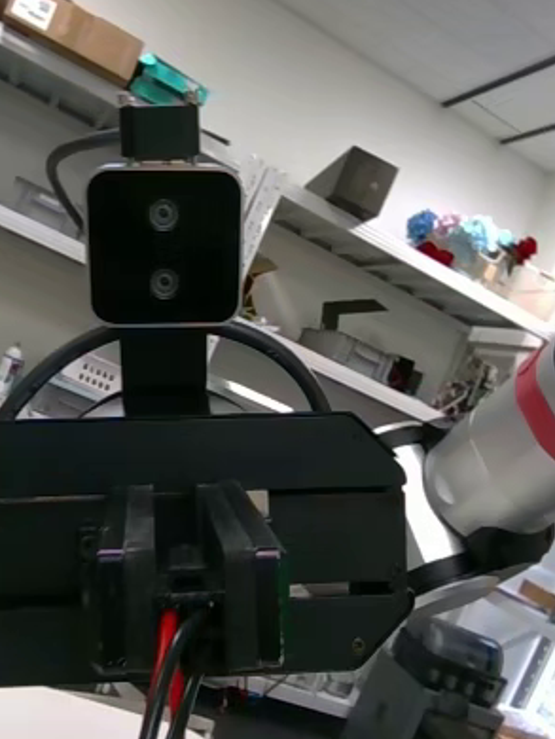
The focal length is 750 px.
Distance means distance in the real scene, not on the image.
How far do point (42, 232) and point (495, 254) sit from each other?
190.5 centimetres

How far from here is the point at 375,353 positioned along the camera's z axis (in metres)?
3.055

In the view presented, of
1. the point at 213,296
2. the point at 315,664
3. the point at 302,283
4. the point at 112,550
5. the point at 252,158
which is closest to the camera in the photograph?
the point at 112,550

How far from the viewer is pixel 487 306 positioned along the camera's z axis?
10.490 feet

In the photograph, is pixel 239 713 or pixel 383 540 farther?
pixel 239 713

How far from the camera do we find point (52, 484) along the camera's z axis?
169mm

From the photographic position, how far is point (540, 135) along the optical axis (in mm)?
3683

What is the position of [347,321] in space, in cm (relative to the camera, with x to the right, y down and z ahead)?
(30.1, -20.5, 335.4)

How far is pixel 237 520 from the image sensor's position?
0.134m

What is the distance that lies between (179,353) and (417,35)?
132.80 inches

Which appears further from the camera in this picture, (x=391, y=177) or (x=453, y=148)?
(x=453, y=148)

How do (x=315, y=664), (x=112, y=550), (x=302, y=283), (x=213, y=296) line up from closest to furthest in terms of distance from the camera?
(x=112, y=550), (x=315, y=664), (x=213, y=296), (x=302, y=283)

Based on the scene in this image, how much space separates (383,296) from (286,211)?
660 millimetres

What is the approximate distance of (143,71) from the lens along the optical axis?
246.2cm

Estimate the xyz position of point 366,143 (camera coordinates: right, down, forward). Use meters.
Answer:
(0.388, -1.001, 3.469)

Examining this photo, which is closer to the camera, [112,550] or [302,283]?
[112,550]

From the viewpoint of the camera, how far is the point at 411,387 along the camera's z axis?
10.720ft

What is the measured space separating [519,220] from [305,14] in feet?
4.661

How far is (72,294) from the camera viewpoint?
2.905 metres

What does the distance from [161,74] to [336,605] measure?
8.313ft

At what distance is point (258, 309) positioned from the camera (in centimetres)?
315.6

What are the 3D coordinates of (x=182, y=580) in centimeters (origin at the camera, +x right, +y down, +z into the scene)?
(-1.5, 3.5, 11.8)

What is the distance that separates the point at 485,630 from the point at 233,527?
135.55 inches
